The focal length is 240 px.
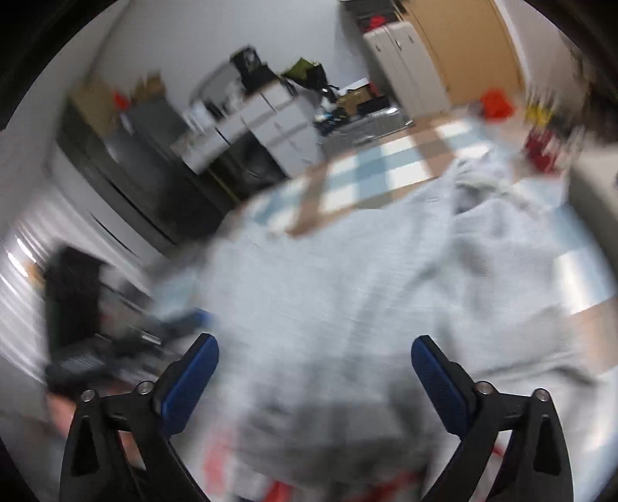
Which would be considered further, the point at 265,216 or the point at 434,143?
the point at 265,216

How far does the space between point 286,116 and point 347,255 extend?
50.51 inches

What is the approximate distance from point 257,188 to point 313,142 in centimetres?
57.9

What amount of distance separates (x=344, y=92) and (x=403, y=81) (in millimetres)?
399

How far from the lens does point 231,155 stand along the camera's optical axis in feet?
5.878

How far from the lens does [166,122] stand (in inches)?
53.85

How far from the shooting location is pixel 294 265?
289 millimetres

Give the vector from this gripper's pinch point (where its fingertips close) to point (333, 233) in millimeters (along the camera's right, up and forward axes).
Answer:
(20, 78, 153)

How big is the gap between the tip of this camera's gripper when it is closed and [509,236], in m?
0.199

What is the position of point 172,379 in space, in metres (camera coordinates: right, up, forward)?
(-0.054, -0.041, 0.071)

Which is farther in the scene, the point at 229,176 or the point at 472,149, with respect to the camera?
the point at 229,176

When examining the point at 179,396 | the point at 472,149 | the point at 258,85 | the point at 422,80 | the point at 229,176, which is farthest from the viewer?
the point at 229,176

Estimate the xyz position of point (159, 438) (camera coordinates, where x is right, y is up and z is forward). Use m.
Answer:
(-0.044, -0.048, 0.044)

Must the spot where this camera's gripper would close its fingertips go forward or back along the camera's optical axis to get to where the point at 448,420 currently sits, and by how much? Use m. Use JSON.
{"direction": "back", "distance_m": 0.066}

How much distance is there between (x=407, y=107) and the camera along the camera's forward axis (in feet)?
3.283

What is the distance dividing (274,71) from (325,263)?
1.742 m

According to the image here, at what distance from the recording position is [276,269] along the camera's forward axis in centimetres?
30.0

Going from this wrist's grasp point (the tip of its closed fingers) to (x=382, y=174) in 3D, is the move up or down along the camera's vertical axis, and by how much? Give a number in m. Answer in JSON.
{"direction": "up", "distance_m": 0.201}

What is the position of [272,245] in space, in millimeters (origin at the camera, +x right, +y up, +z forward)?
(-61, 32, 329)

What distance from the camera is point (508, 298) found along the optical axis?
143 mm

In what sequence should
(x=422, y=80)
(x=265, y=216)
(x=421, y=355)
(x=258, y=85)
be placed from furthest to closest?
(x=258, y=85) > (x=422, y=80) > (x=265, y=216) > (x=421, y=355)

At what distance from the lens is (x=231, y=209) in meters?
1.861

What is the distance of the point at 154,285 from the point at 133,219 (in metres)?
0.818

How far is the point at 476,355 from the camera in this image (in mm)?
135

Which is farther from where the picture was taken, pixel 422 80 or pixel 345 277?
pixel 422 80

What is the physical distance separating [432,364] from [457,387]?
0.018 meters

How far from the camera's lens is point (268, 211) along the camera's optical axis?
1.766ft
